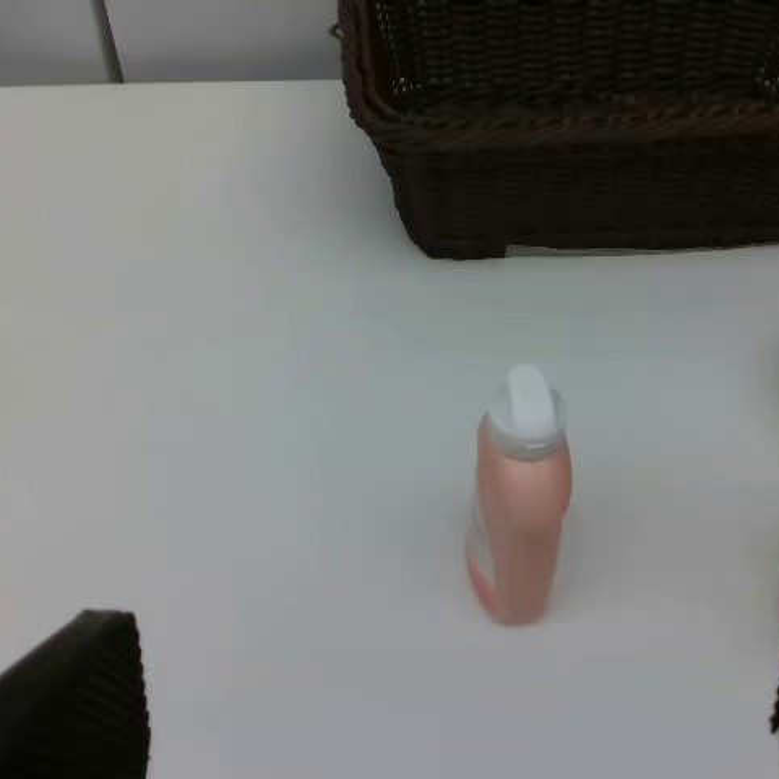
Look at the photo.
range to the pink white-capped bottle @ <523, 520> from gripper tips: 8.8 in
